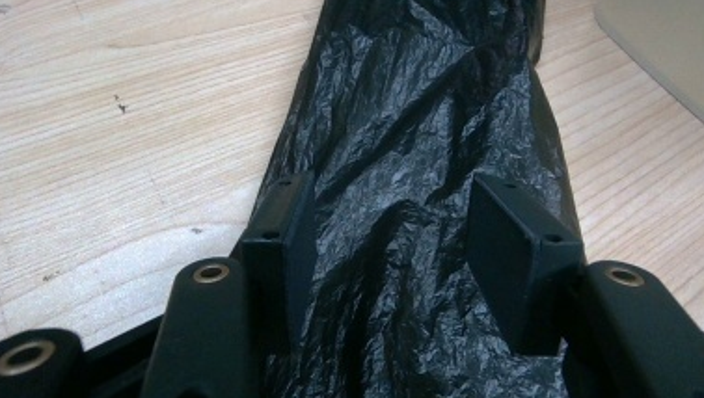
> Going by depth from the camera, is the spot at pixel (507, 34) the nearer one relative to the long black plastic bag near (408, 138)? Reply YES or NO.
NO
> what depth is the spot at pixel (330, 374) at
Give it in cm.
Roughly 11.7 centimeters
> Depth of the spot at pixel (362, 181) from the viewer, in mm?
Roughly 151 millimeters
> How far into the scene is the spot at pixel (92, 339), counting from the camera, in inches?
Roughly 5.0 inches
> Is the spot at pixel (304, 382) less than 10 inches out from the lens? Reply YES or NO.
YES
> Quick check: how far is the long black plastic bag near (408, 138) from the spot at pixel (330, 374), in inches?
Roughly 3.5 inches
